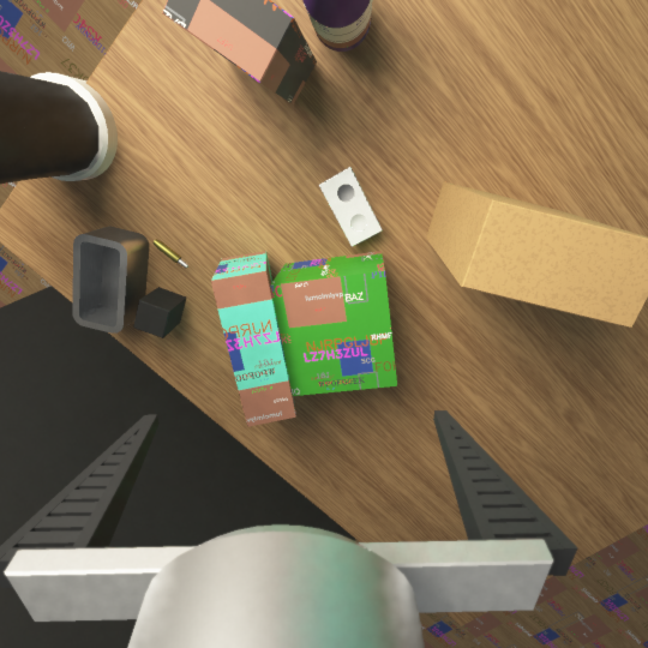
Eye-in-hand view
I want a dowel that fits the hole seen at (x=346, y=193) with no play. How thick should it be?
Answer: 16 millimeters.
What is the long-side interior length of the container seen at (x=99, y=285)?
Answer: 80 millimeters.
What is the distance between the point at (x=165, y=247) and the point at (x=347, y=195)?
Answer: 189 millimeters.
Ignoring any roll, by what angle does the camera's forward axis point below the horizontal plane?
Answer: 68 degrees.
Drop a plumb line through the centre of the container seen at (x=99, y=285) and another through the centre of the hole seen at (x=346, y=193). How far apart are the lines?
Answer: 248 millimeters.
